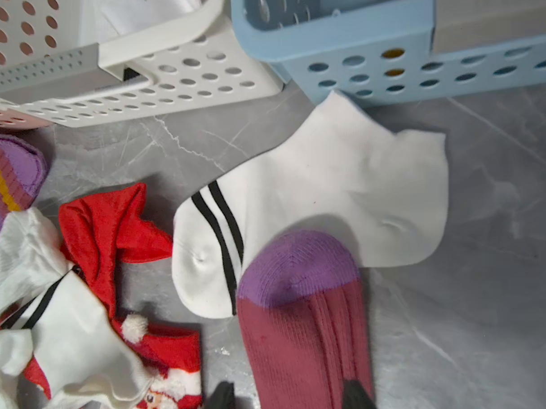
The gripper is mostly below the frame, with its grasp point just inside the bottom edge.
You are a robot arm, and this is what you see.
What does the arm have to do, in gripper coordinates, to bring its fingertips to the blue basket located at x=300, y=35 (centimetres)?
right: 0.6 centimetres, then up: 9.6 centimetres, then forward: 5.1 centimetres
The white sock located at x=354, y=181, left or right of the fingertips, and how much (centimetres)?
right: 4.0 centimetres
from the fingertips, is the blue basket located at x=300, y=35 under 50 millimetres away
no
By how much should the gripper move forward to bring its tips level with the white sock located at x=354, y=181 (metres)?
0.099 metres
